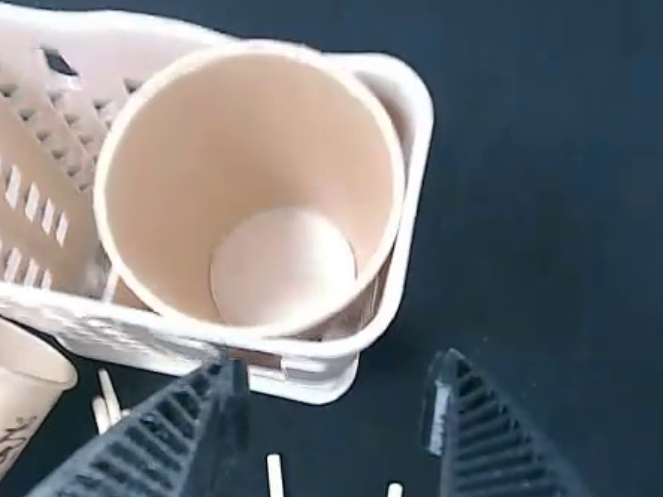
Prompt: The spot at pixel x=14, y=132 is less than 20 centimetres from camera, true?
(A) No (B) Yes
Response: A

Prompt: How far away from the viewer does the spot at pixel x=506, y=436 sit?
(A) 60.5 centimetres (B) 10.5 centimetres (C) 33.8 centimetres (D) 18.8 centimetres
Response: B

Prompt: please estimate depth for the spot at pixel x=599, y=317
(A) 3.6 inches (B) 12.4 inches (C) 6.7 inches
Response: B

